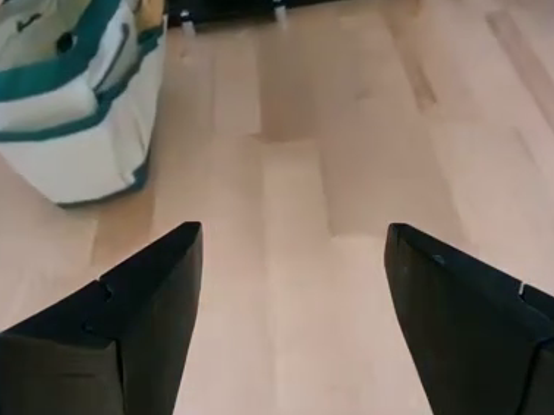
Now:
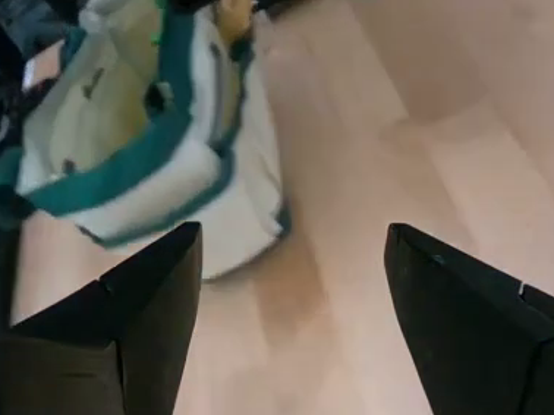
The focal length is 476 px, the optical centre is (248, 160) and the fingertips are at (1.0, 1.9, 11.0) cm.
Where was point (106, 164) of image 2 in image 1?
[9, 73]
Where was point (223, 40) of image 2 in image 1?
[135, 26]
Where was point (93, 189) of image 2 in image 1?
out of view
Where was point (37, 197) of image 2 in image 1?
out of view
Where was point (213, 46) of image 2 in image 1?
[125, 25]
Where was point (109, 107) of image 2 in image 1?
[31, 44]
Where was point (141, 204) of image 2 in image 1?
[25, 113]
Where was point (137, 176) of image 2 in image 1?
[29, 91]
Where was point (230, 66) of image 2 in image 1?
[134, 46]
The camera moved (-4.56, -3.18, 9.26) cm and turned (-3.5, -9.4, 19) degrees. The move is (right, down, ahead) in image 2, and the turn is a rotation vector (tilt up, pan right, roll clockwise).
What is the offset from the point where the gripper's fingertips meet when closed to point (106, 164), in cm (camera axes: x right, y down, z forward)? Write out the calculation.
In image 1: (9, 73)
Lens distortion: small
Without the rotation = (9, 73) rotated by (3.5, 9.4, -19) degrees = (79, 116)
Shift in y = 116 - 164 = -48 px
Pixels from centre = 116 - 160 = -44 px
Depth = (focal length × move down - pixels from centre × move ahead) / shift = (476 × (-3.18) - (-44) × 9.26) / (-48) = (-1513.68 - (-407.44)) / (-48) = -1106.24 / (-48) = 23.0 cm
Right of the camera = (x - centre x) × depth / focal length = (106 - 248) × 23.0 / 476 = -6.9 cm
Down from the camera = (y - centre y) × depth / focal length = (164 - 160) × 23.0 / 476 = 0.2 cm
From the fingertips = (right, down, depth) - fingertips = (-6.9, 0.2, 23.0) - (1.0, 1.9, 11.0) = (-7.9, -1.7, 12.0) cm
Between the fingers? no
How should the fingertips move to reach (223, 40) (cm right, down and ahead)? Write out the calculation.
In image 1: (135, 26)
Lens distortion: small
Without the rotation = (135, 26) rotated by (3.5, 9.4, -19) degrees = (171, 30)
Shift in x = 171 - 223 = -52 px
Pixels from centre = 171 - 248 = -77 px
Depth = (focal length × move right - pixels from centre × move ahead) / shift = (476 × (-4.56) - (-77) × 9.26) / (-52) = (-2170.56 - (-713.02)) / (-52) = -1457.54 / (-52) = 28.0 cm
Right of the camera = (x - centre x) × depth / focal length = (223 - 248) × 28.0 / 476 = -1.5 cm
Down from the camera = (y - centre y) × depth / focal length = (40 - 160) × 28.0 / 476 = -7.1 cm
From the fingertips = (right, down, depth) - fingertips = (-1.5, -7.1, 28.0) - (1.0, 1.9, 11.0) = (-2.5, -9.0, 17.0) cm
Between the fingers? no
